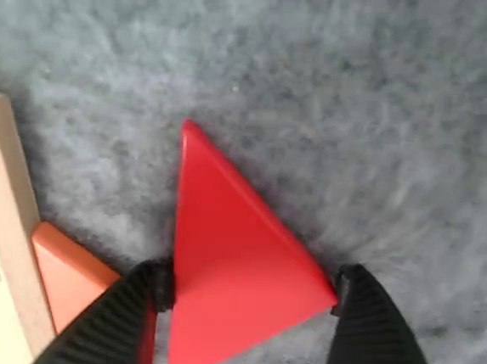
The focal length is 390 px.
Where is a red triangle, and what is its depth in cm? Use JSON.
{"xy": [250, 283], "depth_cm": 11.2}
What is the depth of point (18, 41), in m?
0.089
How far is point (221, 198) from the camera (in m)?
0.098
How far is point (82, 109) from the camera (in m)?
0.097
